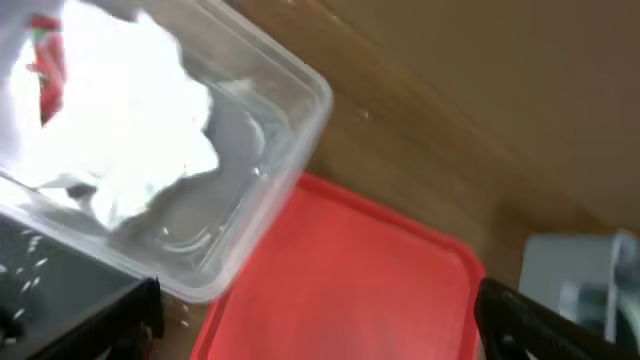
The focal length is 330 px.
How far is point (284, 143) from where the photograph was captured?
0.332 metres

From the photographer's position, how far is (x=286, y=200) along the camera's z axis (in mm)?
327

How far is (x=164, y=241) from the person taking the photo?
0.900ft

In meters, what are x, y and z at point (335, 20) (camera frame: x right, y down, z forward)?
(0.018, -0.199, 0.401)

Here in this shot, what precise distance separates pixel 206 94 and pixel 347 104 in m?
0.160

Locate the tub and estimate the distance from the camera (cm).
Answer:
[285,130], 33.3 cm

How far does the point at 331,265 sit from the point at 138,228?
0.180 metres

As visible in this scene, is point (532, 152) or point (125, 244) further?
point (532, 152)

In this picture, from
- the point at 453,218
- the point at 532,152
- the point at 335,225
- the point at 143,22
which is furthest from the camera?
the point at 532,152

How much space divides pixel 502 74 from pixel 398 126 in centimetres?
13.7

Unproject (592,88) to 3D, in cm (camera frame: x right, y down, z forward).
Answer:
(30.3, -10.3, 35.8)

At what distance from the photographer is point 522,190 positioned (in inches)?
18.51

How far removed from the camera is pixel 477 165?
0.445m

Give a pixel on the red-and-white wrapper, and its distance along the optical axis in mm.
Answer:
[43,61], 252 mm

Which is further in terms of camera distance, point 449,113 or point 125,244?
point 449,113

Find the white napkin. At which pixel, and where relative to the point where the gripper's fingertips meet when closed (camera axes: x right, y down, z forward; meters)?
(129, 115), offset (-0.156, -0.087, 0.169)

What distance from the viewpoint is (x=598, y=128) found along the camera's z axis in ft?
1.311

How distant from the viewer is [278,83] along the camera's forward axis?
0.942 ft

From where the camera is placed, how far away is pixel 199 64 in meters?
0.310

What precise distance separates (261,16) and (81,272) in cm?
30.3
